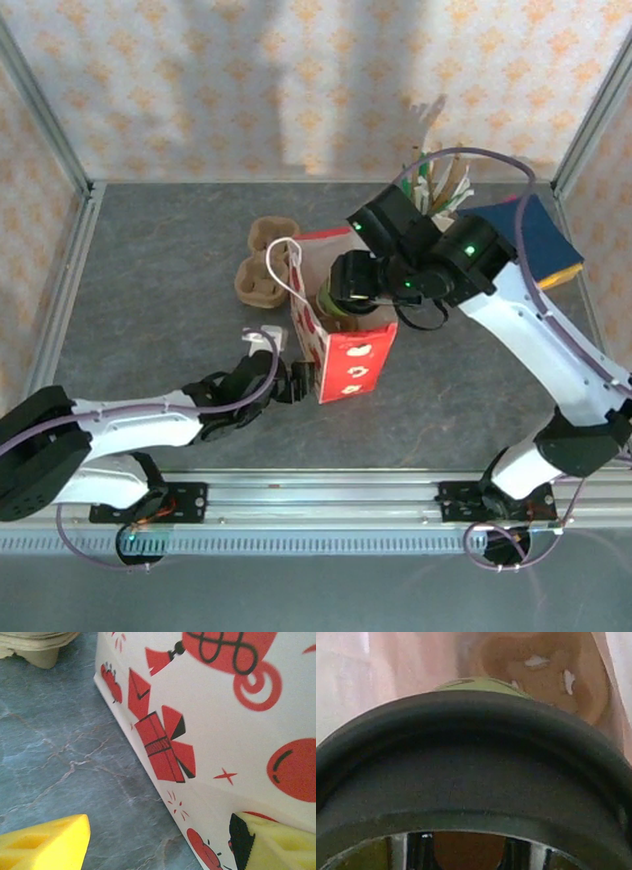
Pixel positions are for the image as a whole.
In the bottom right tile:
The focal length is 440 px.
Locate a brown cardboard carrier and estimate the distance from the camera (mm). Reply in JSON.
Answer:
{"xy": [540, 661], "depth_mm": 363}

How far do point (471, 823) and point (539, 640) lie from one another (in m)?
0.311

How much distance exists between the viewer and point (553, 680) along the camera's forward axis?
0.359 m

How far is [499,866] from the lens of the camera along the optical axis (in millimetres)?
86

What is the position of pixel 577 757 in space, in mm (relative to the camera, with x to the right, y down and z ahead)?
(19, 1, 82)

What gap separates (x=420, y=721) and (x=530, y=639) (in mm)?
291

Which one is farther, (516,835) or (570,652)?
(570,652)

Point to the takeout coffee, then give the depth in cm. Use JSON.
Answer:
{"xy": [467, 802], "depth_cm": 6.5}

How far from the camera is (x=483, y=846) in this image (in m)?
0.085

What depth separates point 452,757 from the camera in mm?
75

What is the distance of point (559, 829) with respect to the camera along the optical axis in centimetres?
6.5

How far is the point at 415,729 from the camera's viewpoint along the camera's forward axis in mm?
81

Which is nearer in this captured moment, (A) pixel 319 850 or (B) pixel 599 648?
(A) pixel 319 850

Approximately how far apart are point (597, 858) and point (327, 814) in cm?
4.4

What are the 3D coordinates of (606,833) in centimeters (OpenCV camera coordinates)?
(2.1, 1.3, 7.1)

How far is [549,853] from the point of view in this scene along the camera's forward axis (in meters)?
0.074

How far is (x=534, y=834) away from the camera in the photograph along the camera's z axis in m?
0.065
